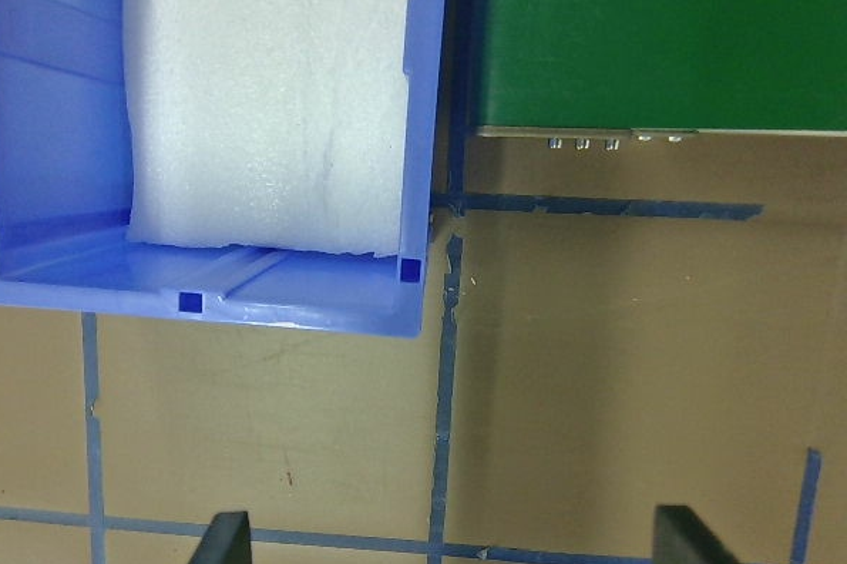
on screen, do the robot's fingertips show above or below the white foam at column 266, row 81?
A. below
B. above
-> A. below
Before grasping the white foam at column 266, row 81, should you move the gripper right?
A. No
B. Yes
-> A. No
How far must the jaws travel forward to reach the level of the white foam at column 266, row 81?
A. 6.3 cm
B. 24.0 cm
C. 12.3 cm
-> B. 24.0 cm
